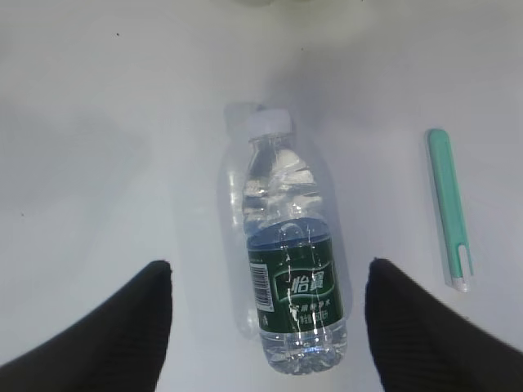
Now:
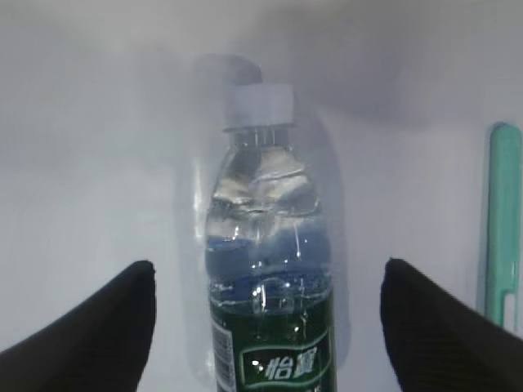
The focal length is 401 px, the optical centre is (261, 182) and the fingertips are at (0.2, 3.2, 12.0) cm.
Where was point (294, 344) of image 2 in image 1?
[308, 266]
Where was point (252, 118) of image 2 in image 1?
[266, 129]
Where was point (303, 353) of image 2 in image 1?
[315, 273]
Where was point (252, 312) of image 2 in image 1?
[279, 248]
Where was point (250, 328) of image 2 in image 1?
[278, 260]
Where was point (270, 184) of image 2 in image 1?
[282, 170]
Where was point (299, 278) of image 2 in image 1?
[307, 224]
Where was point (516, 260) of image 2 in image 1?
[461, 221]
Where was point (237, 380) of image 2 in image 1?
[273, 297]
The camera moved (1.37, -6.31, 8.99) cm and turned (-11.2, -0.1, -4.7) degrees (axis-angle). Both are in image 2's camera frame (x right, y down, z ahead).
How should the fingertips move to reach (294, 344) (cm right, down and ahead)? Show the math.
In image 1: (308, 266)
Lens distortion: small
Without the rotation = (308, 266) rotated by (11.2, 0.1, 4.7) degrees = (304, 190)
Parallax in y = 190 - 344 = -154 px
Pixels from centre = 190 - 182 = 8 px
Depth = (focal length * move down - pixels from centre * move ahead) / parallax = (401 * (-6.31) - 8 * 8.99) / (-154) = (-2530.31 - 71.92) / (-154) = -2602.23 / (-154) = 16.9 cm
Right of the camera = (x - centre x) * depth / focal length = (294 - 261) * 16.9 / 401 = 1.4 cm
Down from the camera = (y - centre y) * depth / focal length = (344 - 182) * 16.9 / 401 = 6.8 cm
Offset = (right, down, depth) - fingertips = (1.4, 6.8, 16.9) - (0.2, 3.2, 12.0) = (1.2, 3.6, 4.9) cm
Between the fingers? no
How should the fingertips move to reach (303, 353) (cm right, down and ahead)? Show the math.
In image 1: (315, 273)
Lens distortion: small
Without the rotation = (315, 273) rotated by (11.2, 0.1, 4.7) degrees = (310, 197)
Parallax in y = 197 - 353 = -156 px
Pixels from centre = 197 - 182 = 15 px
Depth = (focal length * move down - pixels from centre * move ahead) / parallax = (401 * (-6.31) - 15 * 8.99) / (-156) = (-2530.31 - 134.85) / (-156) = -2665.16 / (-156) = 17.1 cm
Right of the camera = (x - centre x) * depth / focal length = (303 - 261) * 17.1 / 401 = 1.8 cm
Down from the camera = (y - centre y) * depth / focal length = (353 - 182) * 17.1 / 401 = 7.3 cm
Offset = (right, down, depth) - fingertips = (1.8, 7.3, 17.1) - (0.2, 3.2, 12.0) = (1.6, 4.1, 5.1) cm
Between the fingers? no
